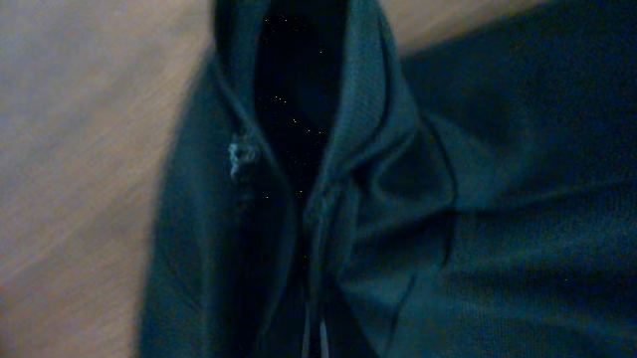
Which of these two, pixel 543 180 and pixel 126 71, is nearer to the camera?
pixel 543 180

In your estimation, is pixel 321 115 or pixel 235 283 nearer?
pixel 321 115

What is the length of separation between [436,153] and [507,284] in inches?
1.91

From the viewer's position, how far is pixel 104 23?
0.136 meters

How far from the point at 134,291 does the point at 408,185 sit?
136mm

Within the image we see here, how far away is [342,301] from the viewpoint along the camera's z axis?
0.249 ft

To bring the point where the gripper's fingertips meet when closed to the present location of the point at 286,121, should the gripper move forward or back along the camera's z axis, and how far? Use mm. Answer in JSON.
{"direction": "forward", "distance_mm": 20}

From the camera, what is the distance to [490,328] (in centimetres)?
10.9

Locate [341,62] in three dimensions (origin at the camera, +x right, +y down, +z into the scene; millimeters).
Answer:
(7, -38, 105)

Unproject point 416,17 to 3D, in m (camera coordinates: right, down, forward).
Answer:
(0.031, -0.052, 0.102)

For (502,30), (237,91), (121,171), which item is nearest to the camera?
(502,30)

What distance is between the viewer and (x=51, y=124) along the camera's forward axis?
6.01 inches

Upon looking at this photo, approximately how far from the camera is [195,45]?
125 mm

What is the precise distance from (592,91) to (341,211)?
8.0cm

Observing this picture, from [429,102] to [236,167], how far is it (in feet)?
0.242

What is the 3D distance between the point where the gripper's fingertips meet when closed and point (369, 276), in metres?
0.025

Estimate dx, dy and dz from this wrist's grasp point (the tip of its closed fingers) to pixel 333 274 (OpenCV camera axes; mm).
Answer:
(6, -1, 15)

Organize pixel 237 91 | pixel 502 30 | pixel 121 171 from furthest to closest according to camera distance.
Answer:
pixel 121 171 → pixel 237 91 → pixel 502 30

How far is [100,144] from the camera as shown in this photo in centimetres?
14.6

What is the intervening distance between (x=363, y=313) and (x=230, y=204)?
0.066m

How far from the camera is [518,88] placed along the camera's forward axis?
0.096m

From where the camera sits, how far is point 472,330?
11.0cm

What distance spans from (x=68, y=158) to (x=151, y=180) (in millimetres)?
50

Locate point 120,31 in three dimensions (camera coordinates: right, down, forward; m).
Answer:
(-0.083, -0.062, 0.134)

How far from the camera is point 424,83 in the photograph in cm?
10.1

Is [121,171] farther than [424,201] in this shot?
Yes

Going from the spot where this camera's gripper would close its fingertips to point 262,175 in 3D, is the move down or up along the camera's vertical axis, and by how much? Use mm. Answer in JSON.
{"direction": "up", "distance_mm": 35}
